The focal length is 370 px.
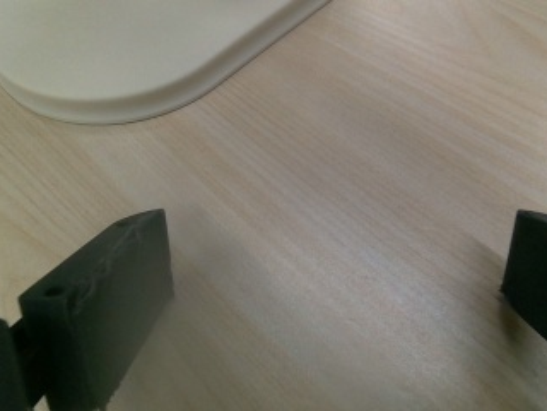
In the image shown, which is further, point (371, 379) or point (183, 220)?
point (183, 220)

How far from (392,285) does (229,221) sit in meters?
0.050

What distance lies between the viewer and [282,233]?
0.355ft

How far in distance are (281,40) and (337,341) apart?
11.4cm

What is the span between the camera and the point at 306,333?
0.095 m

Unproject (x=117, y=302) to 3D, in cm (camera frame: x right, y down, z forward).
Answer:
(-2.7, 1.7, 6.7)

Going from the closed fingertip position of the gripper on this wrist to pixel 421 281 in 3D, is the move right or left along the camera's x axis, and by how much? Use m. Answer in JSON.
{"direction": "right", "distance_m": 0.022}

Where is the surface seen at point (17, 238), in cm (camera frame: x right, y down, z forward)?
(-7.4, 1.0, 11.4)

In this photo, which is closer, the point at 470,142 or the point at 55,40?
the point at 470,142

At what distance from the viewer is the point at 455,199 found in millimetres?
109

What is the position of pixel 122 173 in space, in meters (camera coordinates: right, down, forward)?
(-0.048, -0.010, 0.122)

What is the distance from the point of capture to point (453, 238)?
0.338 ft

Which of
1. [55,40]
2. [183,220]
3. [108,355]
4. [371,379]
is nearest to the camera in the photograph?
[108,355]

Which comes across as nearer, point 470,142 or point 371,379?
point 371,379

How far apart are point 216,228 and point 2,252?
6.1 centimetres

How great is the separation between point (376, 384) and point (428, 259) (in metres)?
0.036

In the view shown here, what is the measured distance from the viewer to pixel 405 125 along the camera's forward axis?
123 mm

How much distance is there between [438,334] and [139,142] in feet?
0.355

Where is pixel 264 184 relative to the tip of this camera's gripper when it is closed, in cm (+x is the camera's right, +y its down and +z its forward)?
(-2.1, -1.3, 0.5)

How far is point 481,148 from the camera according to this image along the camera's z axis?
11.6 centimetres

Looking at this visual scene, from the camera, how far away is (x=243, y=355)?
0.308 ft

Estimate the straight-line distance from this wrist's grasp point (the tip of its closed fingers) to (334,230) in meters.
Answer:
0.004

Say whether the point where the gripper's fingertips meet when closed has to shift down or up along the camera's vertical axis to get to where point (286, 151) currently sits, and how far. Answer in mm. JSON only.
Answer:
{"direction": "up", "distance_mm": 24}

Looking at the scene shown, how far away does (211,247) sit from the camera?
10.8 cm

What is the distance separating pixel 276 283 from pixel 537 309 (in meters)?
0.062

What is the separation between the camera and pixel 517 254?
7.9 centimetres

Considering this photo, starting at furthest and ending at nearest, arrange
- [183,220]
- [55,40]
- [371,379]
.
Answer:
[55,40], [183,220], [371,379]
